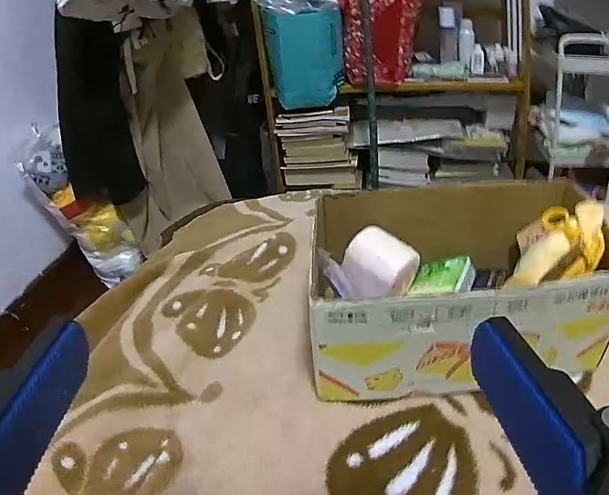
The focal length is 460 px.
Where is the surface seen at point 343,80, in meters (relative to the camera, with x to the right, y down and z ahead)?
(0.101, -0.416, 1.101)

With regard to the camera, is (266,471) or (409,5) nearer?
(266,471)

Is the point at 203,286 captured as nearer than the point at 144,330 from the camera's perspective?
No

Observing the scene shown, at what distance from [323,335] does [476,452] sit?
0.492ft

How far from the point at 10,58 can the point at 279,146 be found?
76.7 centimetres

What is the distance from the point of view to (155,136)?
109.8 centimetres

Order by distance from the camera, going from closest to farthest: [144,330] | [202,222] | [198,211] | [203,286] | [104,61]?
[144,330] < [203,286] < [202,222] < [104,61] < [198,211]

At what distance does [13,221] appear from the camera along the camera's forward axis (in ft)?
3.391

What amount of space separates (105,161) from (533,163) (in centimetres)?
118.6

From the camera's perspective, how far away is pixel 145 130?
42.25 inches

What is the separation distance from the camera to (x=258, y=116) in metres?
1.219

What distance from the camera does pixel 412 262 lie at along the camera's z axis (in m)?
0.372

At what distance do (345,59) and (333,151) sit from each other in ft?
0.801

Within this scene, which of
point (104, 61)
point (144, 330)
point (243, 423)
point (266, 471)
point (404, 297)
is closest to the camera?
point (404, 297)

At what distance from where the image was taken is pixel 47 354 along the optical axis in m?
0.084

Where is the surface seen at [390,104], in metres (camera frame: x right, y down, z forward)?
(0.232, -0.374, 1.164)

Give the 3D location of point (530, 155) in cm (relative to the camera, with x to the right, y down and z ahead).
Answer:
(59.8, -22.4, 109.1)

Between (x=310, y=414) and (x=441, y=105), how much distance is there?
3.345ft

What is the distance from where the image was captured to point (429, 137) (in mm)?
1164

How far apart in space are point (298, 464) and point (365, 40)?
0.920 metres

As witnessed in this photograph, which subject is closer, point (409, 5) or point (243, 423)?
point (243, 423)

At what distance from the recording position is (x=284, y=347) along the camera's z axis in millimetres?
414

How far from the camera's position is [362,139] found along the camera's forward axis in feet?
3.876
